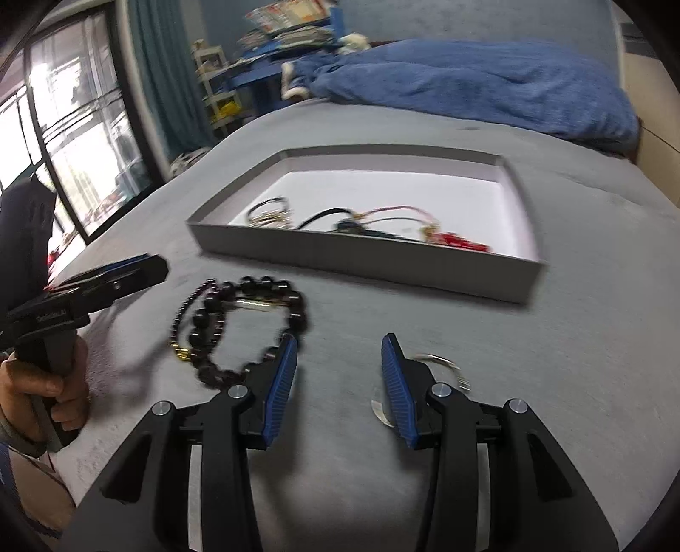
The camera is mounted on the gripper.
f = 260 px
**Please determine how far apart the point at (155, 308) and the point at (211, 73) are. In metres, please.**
2.260

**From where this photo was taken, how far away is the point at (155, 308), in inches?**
7.5

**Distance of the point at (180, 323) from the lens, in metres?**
0.175

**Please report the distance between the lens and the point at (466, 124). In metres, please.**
0.505

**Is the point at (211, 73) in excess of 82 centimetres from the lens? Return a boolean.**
true

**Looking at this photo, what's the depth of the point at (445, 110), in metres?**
0.692

